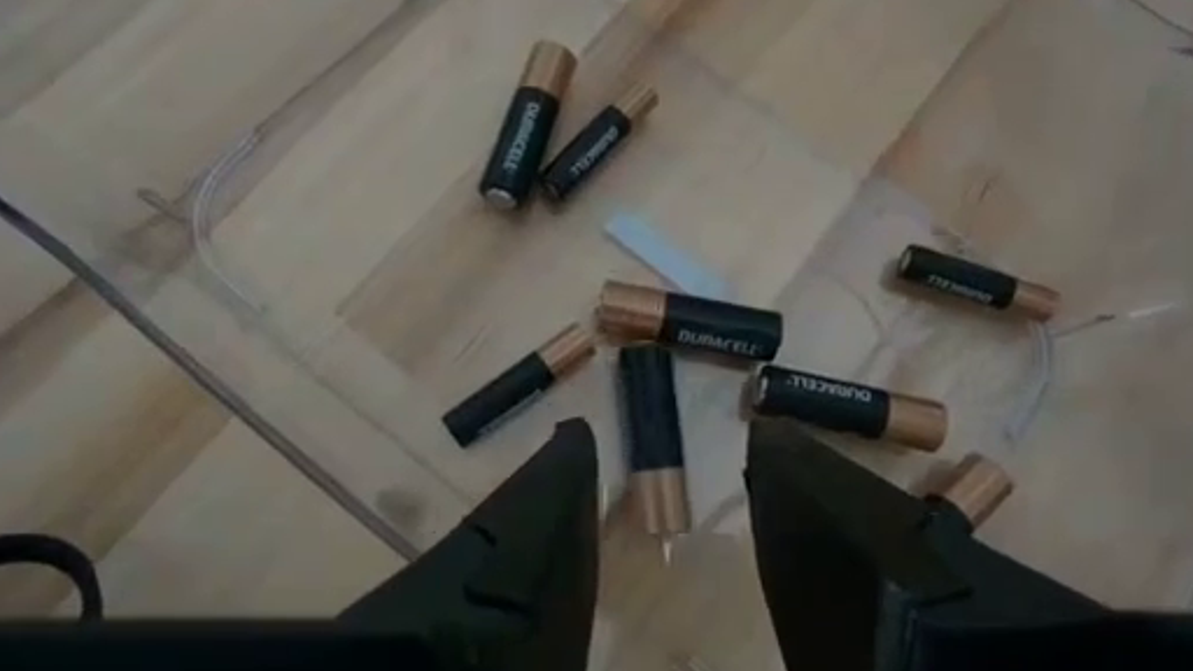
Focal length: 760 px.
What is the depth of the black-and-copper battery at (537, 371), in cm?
20.4
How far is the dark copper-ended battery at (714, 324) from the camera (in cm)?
20.2
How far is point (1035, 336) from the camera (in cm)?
22.3
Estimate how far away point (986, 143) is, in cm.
23.7
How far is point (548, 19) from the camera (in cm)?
23.8
